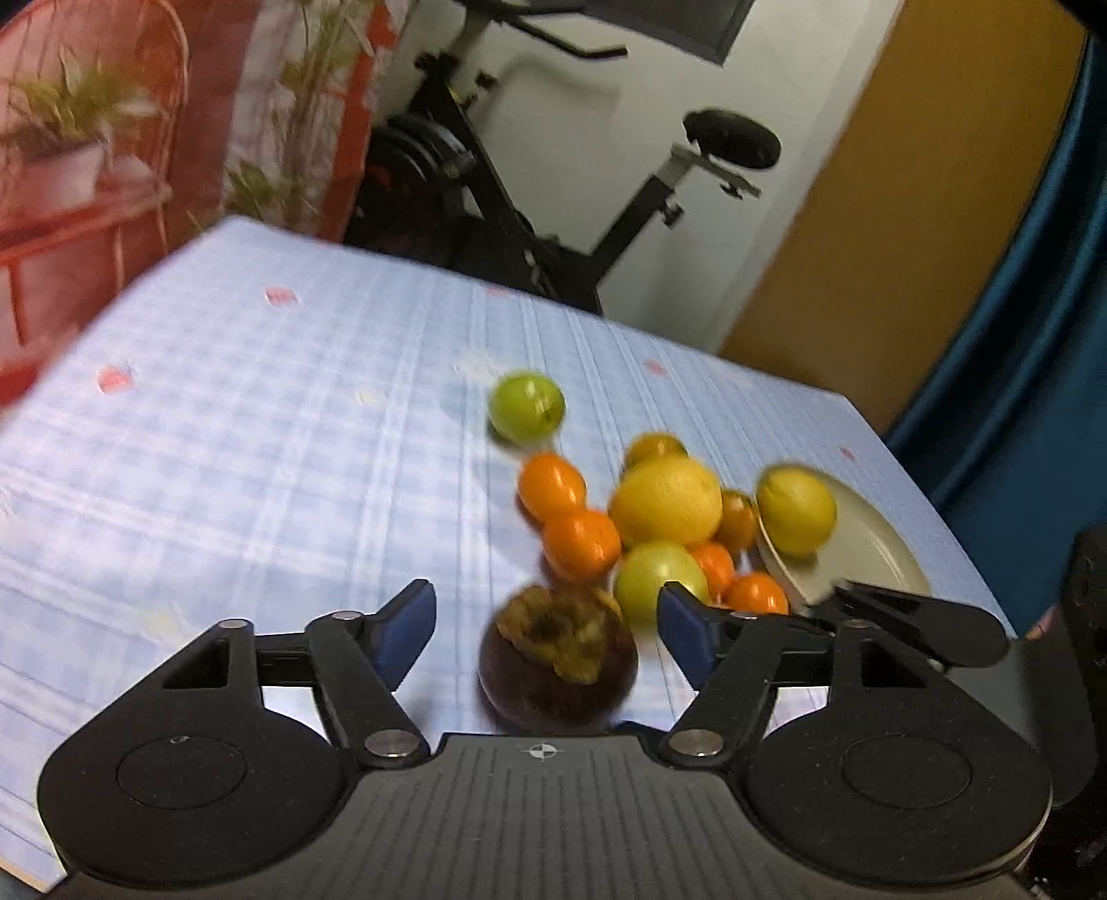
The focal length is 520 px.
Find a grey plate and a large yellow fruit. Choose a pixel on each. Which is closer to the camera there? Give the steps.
Grey plate: pixel (872, 554), depth: about 38.3 cm
Large yellow fruit: pixel (666, 500), depth: about 27.1 cm
Compare the depths: 27.1 < 38.3
Closer: large yellow fruit
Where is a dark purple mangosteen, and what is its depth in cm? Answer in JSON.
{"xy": [557, 665], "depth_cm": 16.9}
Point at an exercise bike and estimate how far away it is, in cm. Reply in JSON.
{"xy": [526, 229], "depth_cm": 90.4}
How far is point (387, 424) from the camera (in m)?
0.31
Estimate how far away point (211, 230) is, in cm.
72.7
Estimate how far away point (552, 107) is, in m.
1.16
